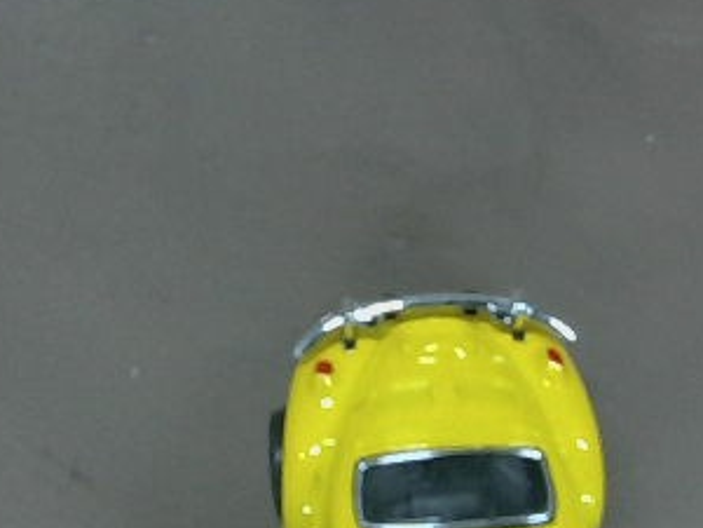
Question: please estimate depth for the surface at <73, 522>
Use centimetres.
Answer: Approximately 17.7 centimetres.

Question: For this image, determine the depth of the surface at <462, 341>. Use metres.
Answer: Estimated at 0.150 metres.

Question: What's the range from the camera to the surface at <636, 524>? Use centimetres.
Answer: The surface at <636, 524> sits about 18.3 centimetres away.

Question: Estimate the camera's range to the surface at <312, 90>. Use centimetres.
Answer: Somewhere near 17.3 centimetres.

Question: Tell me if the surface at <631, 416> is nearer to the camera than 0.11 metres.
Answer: No.

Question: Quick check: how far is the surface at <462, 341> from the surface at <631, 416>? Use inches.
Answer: About 1.8 inches.

